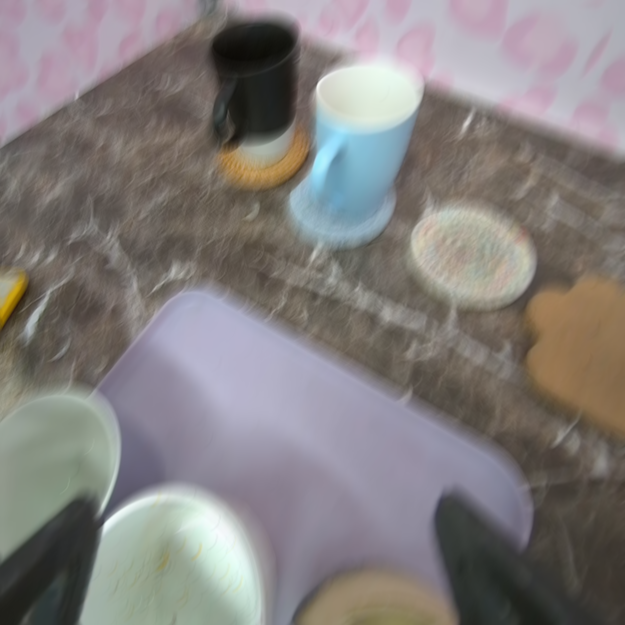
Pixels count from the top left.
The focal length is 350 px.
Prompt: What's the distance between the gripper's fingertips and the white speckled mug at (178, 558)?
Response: 186 millimeters

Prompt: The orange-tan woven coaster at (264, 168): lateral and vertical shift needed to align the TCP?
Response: 7 millimeters right, 44 millimeters up

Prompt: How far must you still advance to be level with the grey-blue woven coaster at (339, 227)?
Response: 287 millimeters

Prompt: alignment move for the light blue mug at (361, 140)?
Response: 79 millimeters right, 76 millimeters up

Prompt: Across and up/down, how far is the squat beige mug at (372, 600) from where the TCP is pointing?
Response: 47 millimeters right, 80 millimeters down

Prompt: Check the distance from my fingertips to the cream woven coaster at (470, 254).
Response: 312 millimeters

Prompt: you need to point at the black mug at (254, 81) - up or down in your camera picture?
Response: up

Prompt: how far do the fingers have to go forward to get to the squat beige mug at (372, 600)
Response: 18 millimeters

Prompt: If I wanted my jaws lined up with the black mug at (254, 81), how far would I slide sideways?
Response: 4 millimeters left

